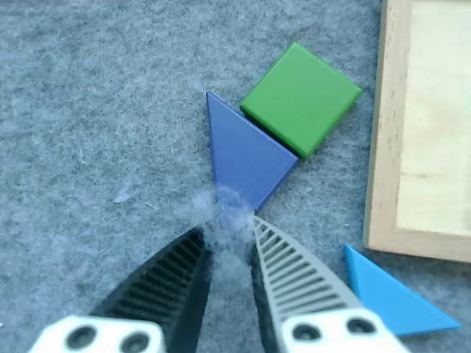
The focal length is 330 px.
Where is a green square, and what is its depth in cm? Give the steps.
Pixel: (302, 97)
Opposite edges: (272, 133), (328, 65)
Span in the image = √((328 - 272)² + (133 - 65)²) = 88 px
Actual span ≈ 3.4 cm
Distance from the camera = focal length · actual span / span in the image = 330 · 3.4 / 88 = 12.8 cm
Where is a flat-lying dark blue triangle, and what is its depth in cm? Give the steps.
Pixel: (251, 162)
Opposite edges: (215, 177), (254, 125)
Span in the image = √((254 - 215)² + (177 - 125)²) = 65 px
Actual span ≈ 2.5 cm
Distance from the camera = focal length · actual span / span in the image = 330 · 2.5 / 65 = 12.7 cm
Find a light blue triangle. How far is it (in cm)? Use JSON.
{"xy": [406, 312], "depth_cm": 11.6}
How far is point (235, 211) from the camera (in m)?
0.12
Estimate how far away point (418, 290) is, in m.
0.13
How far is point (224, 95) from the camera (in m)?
0.14
